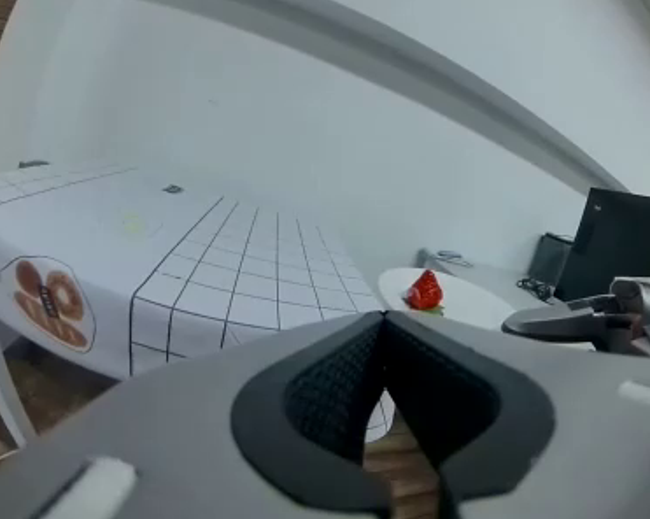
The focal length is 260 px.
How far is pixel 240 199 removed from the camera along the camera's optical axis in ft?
2.99

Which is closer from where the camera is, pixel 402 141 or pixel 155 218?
pixel 155 218

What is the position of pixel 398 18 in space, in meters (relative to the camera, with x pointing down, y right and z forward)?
(-0.756, 0.199, 0.589)

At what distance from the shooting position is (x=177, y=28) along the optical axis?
67.0cm

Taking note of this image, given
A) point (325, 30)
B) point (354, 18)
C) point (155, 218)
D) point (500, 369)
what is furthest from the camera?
point (325, 30)

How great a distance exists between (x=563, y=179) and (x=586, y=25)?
2.917 feet

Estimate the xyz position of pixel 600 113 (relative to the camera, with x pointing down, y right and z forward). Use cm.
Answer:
(-68.7, 141.6, 75.4)

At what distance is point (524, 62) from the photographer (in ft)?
2.14

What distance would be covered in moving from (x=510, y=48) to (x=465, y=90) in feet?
0.85

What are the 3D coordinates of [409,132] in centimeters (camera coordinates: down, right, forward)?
(-47.1, 30.5, 87.1)

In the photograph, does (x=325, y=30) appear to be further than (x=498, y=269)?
No

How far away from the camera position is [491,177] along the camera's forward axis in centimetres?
97.1

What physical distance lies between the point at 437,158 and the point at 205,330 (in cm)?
95.5

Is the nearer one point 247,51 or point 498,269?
point 247,51

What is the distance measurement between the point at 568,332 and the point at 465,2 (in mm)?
1091

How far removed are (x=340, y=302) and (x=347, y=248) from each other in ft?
1.93

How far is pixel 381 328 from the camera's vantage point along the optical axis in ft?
0.36

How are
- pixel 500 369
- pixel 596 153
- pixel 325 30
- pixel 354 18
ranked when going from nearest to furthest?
pixel 500 369 < pixel 354 18 < pixel 325 30 < pixel 596 153

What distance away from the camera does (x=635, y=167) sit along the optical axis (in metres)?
0.91

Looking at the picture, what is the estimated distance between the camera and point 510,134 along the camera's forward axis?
896 mm

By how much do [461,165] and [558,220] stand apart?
2.528 feet

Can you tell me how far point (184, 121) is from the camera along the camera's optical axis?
805 millimetres

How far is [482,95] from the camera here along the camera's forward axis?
794mm
